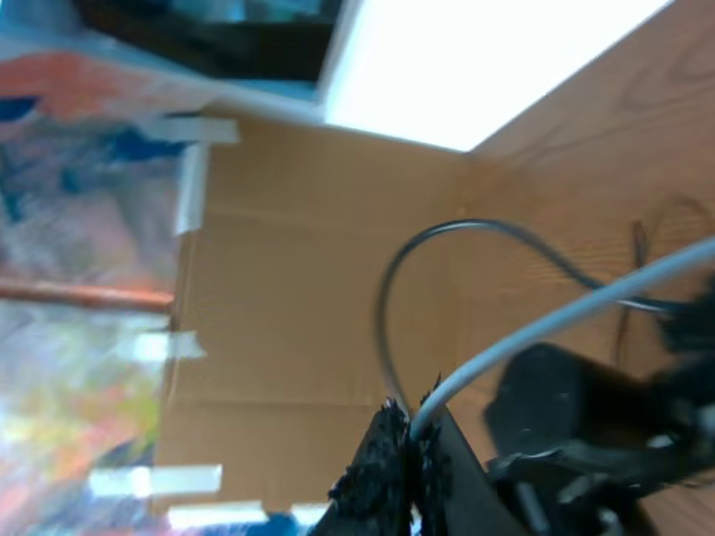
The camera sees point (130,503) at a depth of 37.4 in.
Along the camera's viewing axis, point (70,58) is 38.6 in out.
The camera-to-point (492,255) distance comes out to 37.9 in.
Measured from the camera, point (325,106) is 39.9 in away.
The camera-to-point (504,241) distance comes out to 36.2 in.
